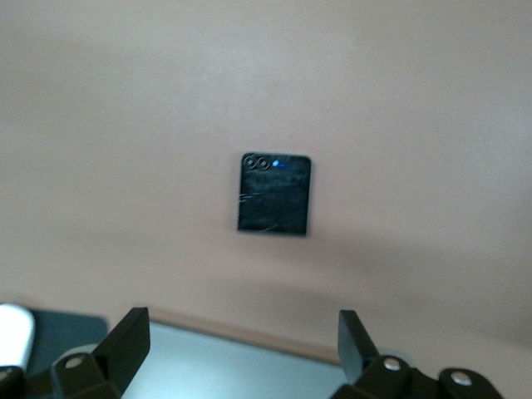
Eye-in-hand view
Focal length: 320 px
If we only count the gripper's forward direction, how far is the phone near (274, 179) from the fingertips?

17.5 centimeters

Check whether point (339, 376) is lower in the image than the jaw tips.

Yes

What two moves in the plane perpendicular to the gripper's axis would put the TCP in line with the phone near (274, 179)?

Right 1.9 centimeters; up 6.2 centimeters

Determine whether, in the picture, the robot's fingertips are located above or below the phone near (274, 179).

Below

